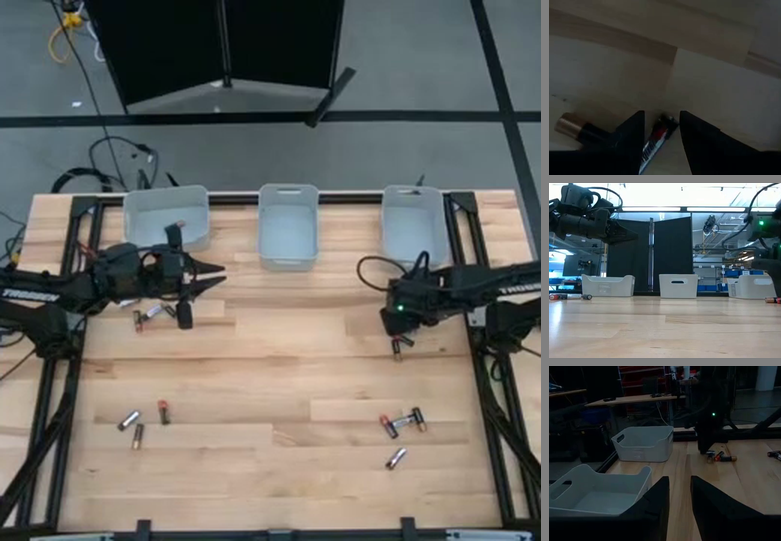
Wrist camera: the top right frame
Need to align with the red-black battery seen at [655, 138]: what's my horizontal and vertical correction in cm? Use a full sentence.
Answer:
Getting the TCP in line with the red-black battery seen at [655, 138] takes 0.5cm left and 1.9cm down.
